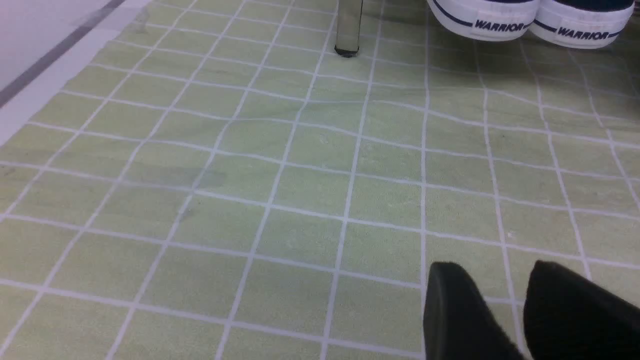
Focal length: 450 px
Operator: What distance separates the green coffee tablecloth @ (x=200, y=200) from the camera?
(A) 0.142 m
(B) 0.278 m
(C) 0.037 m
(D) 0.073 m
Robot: (B) 0.278 m
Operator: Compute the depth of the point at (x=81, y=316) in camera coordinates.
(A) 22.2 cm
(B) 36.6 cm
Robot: (A) 22.2 cm
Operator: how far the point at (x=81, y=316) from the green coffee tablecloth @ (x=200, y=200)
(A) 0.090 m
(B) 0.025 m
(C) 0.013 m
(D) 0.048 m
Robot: (A) 0.090 m
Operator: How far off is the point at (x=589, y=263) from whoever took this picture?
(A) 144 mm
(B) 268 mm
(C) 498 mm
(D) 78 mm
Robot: (B) 268 mm
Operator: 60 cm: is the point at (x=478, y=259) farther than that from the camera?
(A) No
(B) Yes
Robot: (A) No
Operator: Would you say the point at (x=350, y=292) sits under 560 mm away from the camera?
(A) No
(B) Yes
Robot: (B) Yes
